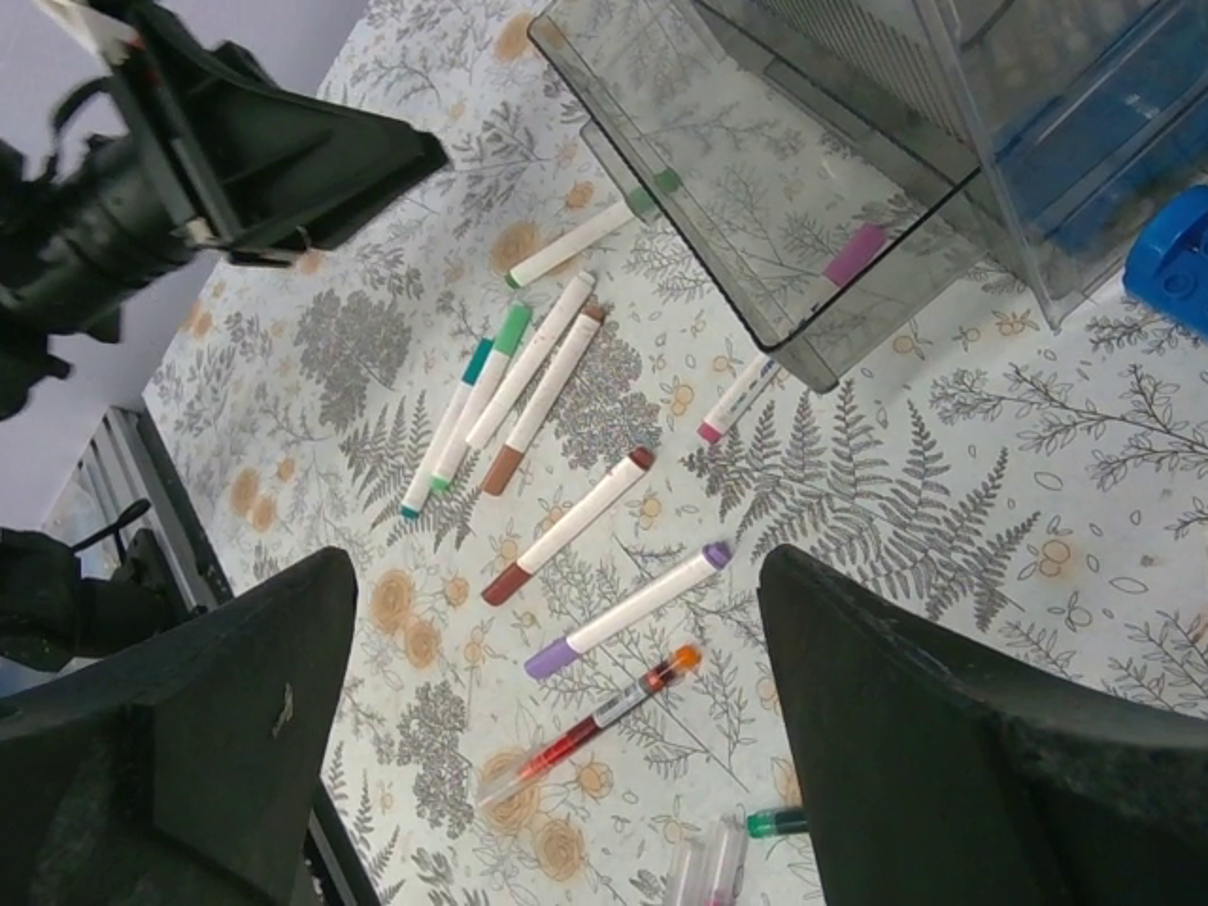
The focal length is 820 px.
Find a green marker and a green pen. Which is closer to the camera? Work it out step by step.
Green marker: pixel (516, 319), depth ~ 50.1 cm
Green pen: pixel (772, 822), depth ~ 32.5 cm
Comparison: 32.5 < 50.1
Answer: green pen
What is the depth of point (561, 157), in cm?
52.4
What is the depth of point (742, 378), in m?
0.390
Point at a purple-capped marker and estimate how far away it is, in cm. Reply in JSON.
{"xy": [710, 557], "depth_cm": 37.4}
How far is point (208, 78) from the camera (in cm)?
31.7
